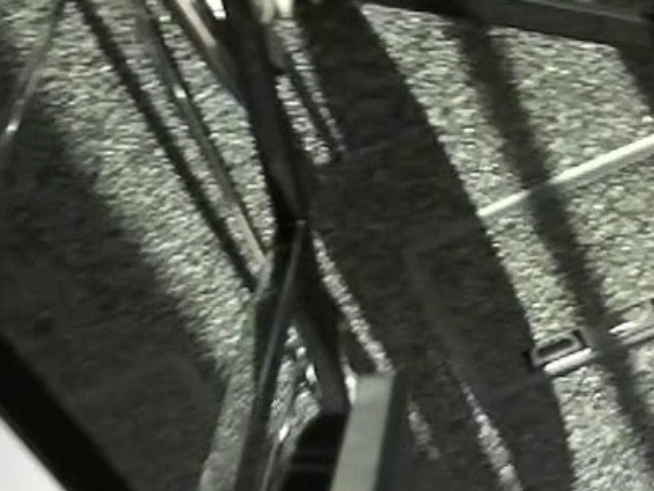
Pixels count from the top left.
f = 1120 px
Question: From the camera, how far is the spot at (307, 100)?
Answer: Around 41.7 inches

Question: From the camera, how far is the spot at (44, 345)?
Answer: Around 47.5 inches

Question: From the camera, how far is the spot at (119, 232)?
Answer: Around 45.0 inches

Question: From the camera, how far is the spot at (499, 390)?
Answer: Around 46.8 inches

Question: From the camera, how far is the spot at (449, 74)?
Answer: Around 40.6 inches

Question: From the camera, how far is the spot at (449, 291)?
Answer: Around 44.8 inches

